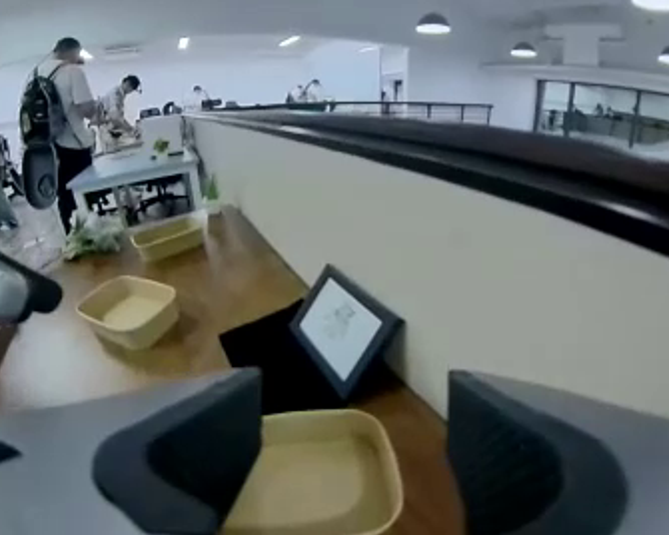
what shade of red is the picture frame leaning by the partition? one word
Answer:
Black
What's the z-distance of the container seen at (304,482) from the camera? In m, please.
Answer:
The container seen at (304,482) sits about 0.255 m away.
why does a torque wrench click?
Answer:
It clicks to tell you the set torque has been reached, so you stop tightening.
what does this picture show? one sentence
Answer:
A wrist or gripper camera view of a wooden surface with yellowish bins and a framed picture, with people in an open office behind.
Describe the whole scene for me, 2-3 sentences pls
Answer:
A dark gripper reaches over a brown wooden surface holding yellowish bins, a black-framed picture and some greenery, next to a low pale partition. Behind it is a bright open office with people around desks, one of them wearing a backpack. Lights hang from the ceiling and there are windows on the right.
